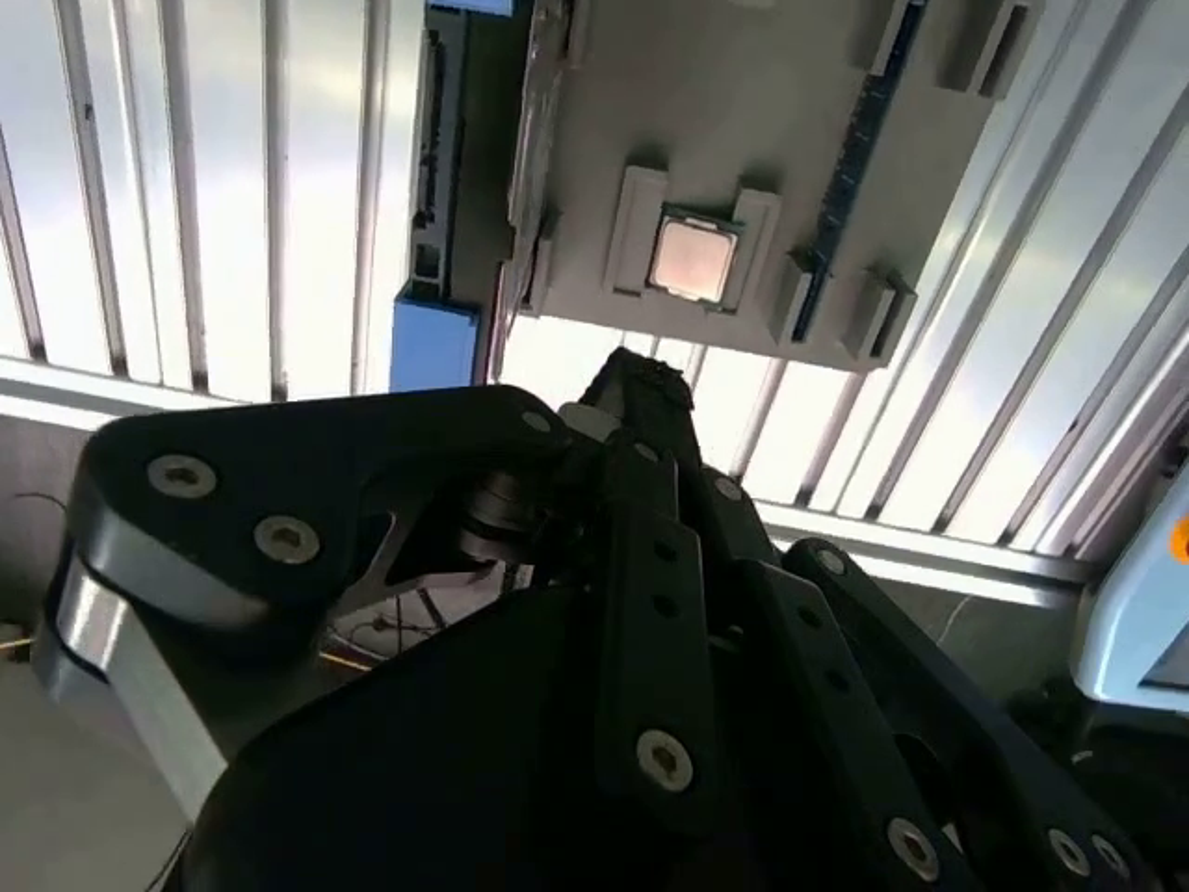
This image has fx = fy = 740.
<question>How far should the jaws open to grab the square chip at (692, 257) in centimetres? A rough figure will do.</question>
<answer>About 3 cm.</answer>
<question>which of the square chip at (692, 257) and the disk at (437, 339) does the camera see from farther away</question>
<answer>Probably the square chip.</answer>
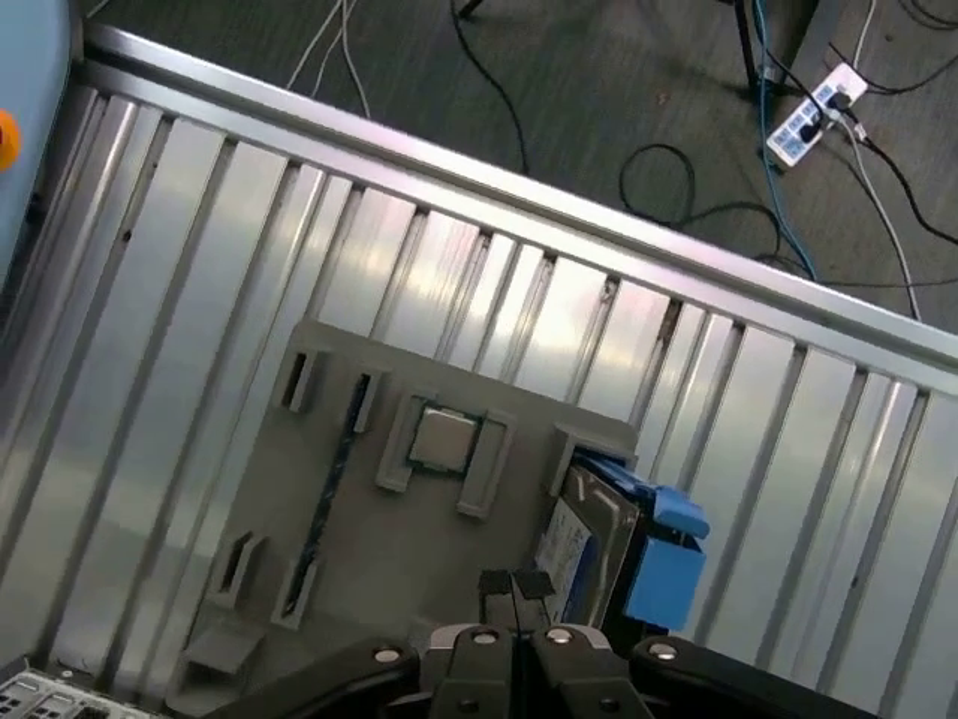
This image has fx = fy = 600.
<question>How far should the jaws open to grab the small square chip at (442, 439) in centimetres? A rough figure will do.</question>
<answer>About 3 cm.</answer>
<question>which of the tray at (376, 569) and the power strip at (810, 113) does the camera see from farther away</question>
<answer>Probably the power strip.</answer>
